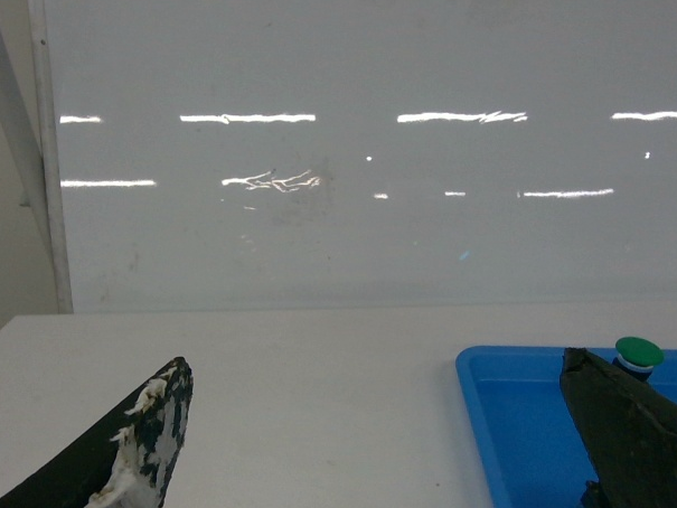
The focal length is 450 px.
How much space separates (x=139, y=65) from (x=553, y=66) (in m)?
0.524

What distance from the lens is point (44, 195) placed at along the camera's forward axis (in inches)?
24.02

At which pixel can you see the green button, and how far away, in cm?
(639,350), 40.0 cm

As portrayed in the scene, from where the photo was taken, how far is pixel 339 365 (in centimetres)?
50.6

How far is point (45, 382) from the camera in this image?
1.615 feet

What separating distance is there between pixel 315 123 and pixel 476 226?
0.836 feet

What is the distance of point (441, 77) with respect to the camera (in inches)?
23.00

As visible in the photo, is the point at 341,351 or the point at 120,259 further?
the point at 120,259

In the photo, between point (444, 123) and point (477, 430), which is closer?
point (477, 430)

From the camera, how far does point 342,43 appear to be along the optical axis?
1.880ft

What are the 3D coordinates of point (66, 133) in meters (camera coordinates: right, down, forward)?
(-0.348, -0.154, 0.586)

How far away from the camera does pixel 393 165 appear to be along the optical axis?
0.598m

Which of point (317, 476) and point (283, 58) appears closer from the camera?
point (317, 476)

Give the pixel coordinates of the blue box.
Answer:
[500,438]

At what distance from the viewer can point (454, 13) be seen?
0.572m

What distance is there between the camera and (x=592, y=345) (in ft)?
1.740

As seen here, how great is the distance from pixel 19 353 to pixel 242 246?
292 mm

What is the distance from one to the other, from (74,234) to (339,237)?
14.02 inches

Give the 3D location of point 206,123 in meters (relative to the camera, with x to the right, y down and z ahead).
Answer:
(-0.168, -0.167, 0.586)
